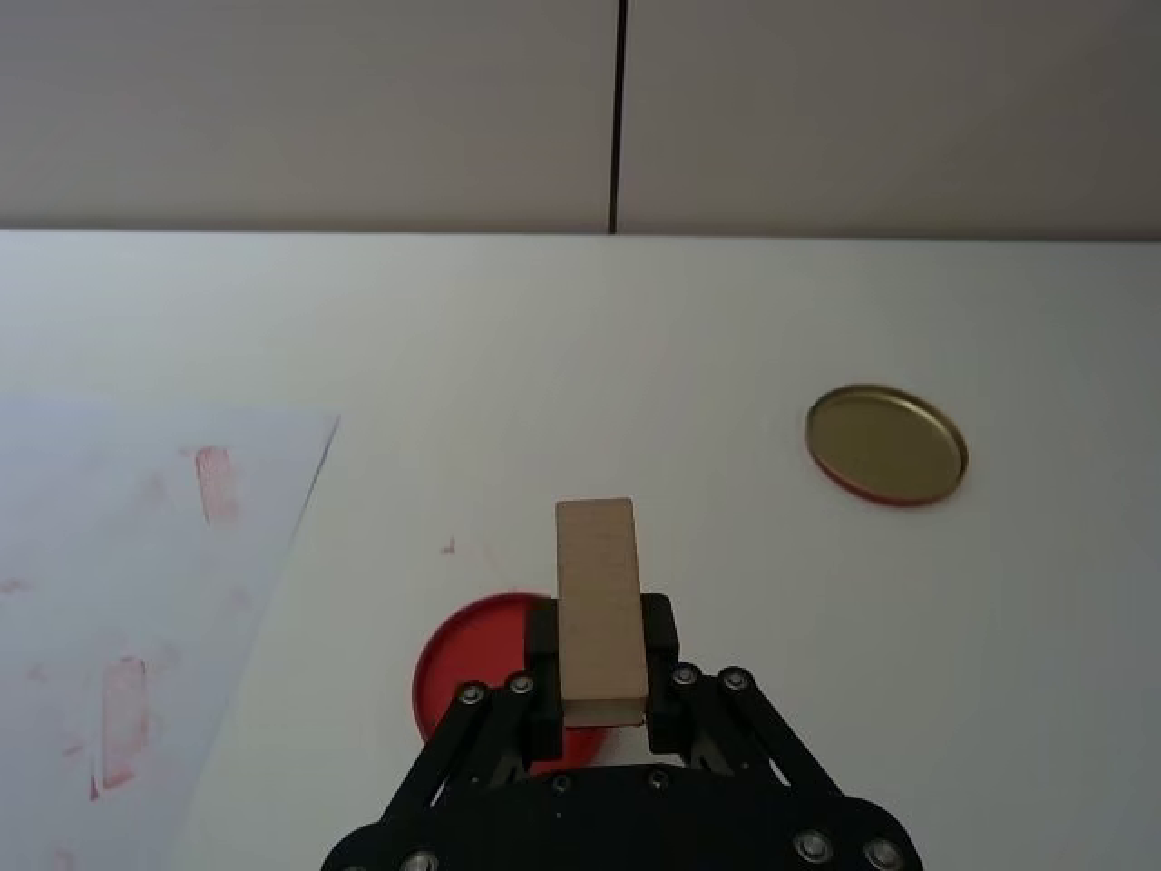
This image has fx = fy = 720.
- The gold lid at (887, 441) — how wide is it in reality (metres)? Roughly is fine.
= 0.07
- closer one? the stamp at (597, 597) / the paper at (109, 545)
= stamp
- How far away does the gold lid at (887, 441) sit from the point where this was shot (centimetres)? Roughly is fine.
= 31
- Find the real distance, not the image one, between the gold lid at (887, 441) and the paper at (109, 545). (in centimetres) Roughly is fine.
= 32
